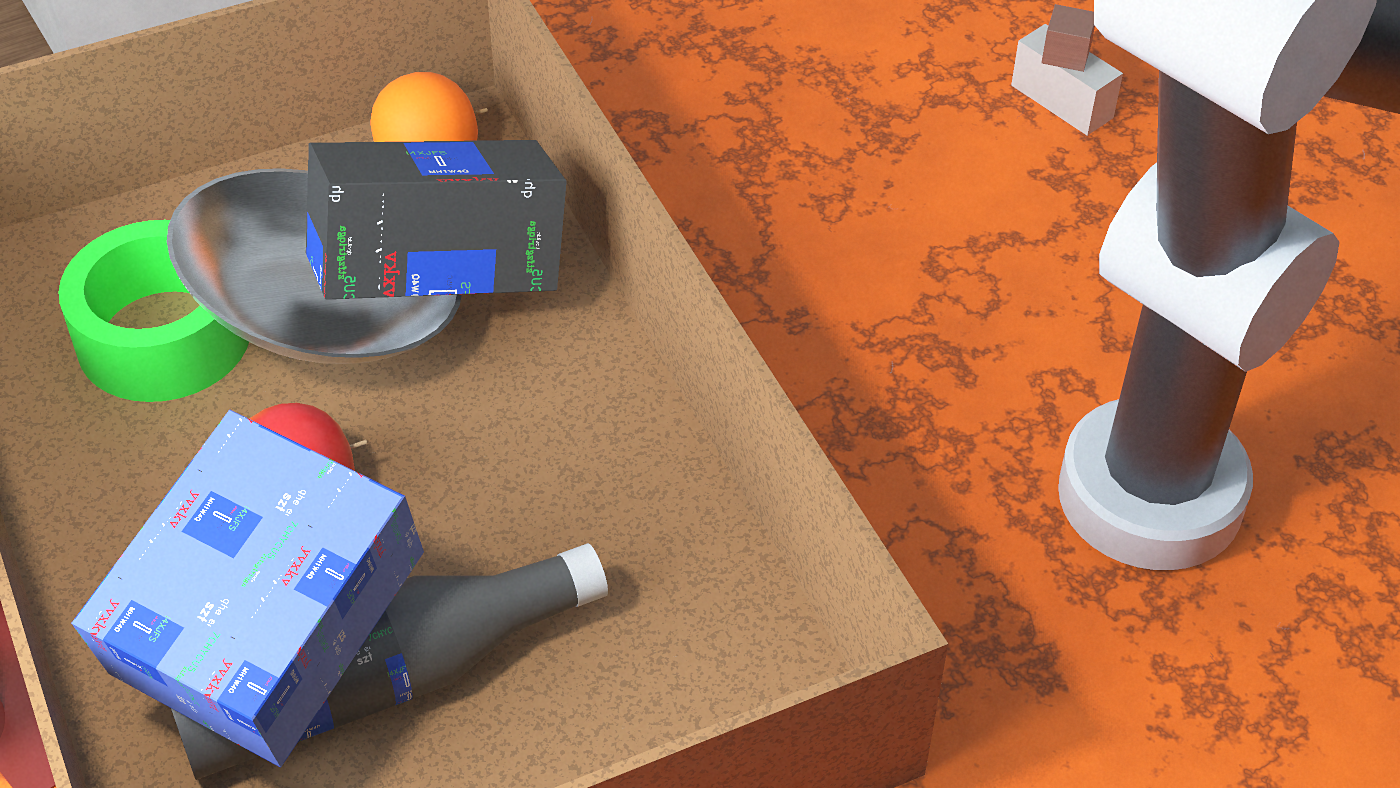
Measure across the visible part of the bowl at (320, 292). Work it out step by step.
Real size ≈ 15.8 cm
Edge pixels: (193, 191), (397, 354)
Size in pixels = √((397 - 193)² + (354 - 191)²) = 261 px
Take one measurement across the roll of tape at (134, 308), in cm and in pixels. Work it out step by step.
Real size ≈ 11.2 cm
Edge pixels: (91, 242), (190, 394)
Size in pixels = √((190 - 91)² + (394 - 242)²) = 181 px
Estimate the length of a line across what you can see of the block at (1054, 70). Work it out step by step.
Real size ≈ 7.7 cm
Edge pixels: (1018, 46), (1114, 110)
Size in pixels = √((1114 - 1018)² + (110 - 46)²) = 115 px
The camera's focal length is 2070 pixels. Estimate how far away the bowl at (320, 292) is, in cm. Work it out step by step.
Distance from the camera = focal length × real size / size in pixels = 2070 × 15.8 / 261 = 125.3 cm
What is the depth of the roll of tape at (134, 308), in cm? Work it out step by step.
Distance from the camera = focal length × real size / size in pixels = 2070 × 11.2 / 181 = 128.1 cm
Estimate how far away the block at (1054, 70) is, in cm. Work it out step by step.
Distance from the camera = focal length × real size / size in pixels = 2070 × 7.7 / 115 = 138.6 cm
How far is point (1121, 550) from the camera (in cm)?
114.6
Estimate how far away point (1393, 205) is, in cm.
134.9
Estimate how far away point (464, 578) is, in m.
1.082
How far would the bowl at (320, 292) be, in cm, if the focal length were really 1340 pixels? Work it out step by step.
Distance from the camera = focal length × real size / size in pixels = 1340 × 15.8 / 261 = 81.1 cm
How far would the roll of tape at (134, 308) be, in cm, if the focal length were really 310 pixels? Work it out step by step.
Distance from the camera = focal length × real size / size in pixels = 310 × 11.2 / 181 = 19.2 cm
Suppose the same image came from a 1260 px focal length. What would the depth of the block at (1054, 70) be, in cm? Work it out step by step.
Distance from the camera = focal length × real size / size in pixels = 1260 × 7.7 / 115 = 84.4 cm
